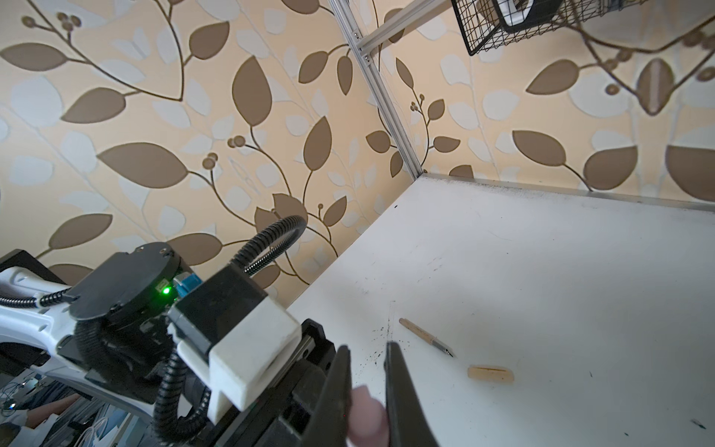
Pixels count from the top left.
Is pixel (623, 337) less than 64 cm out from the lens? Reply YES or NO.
YES.
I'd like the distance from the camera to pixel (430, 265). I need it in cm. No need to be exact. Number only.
56
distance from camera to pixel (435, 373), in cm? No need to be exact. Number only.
40
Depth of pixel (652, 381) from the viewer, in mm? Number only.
274
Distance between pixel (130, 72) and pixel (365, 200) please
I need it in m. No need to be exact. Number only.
0.65
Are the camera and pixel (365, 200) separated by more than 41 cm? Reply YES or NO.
YES.
